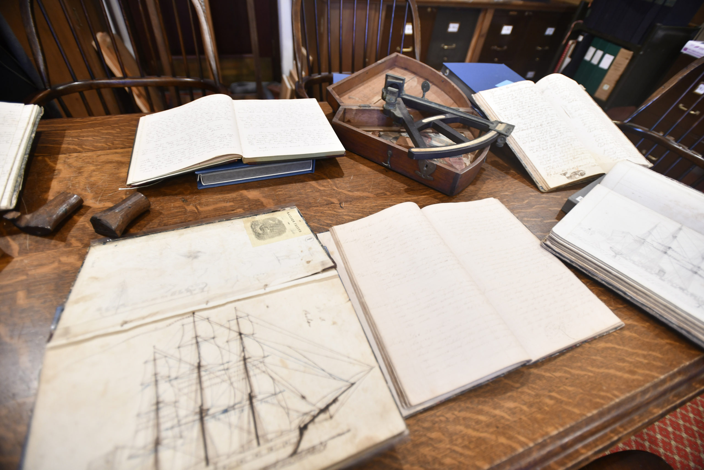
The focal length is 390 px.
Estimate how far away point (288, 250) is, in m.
0.507
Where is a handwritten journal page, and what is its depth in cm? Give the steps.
Position in the image: (423, 306)
Endpoints: (362, 219), (476, 382)
Span in pixels = √((476 − 362)² + (382 − 219)²) = 199 px
True span ≈ 24.4 cm
Distance = focal length × true span / span in pixels = 390 × 24.4 / 199 = 47.8 cm
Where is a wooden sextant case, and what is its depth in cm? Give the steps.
Position in the image: (374, 122)
Endpoints: (343, 79), (475, 175)
Span in pixels = √((475 − 343)² + (175 − 79)²) = 163 px
True span ≈ 32.1 cm
Distance = focal length × true span / span in pixels = 390 × 32.1 / 163 = 76.8 cm
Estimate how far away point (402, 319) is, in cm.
47.4
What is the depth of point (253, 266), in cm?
48.8
